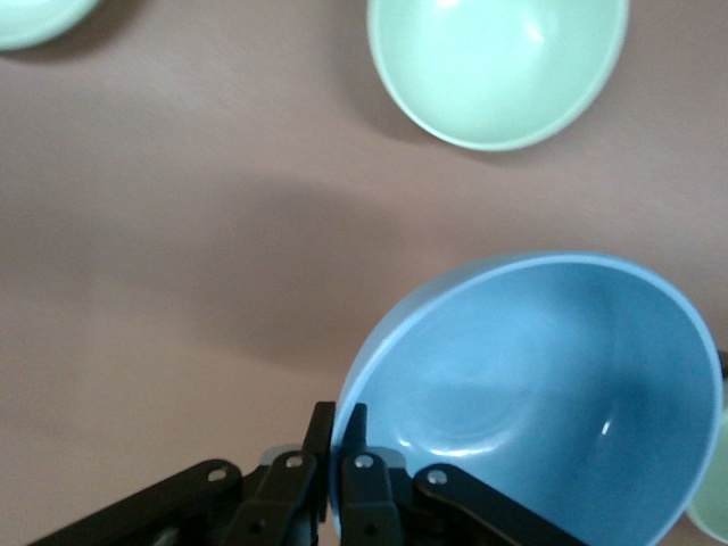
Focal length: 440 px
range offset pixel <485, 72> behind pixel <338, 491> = 15.8 cm
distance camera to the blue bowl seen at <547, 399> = 19.2 cm
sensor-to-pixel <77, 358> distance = 34.9 cm
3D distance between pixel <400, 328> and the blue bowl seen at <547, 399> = 10.4 cm
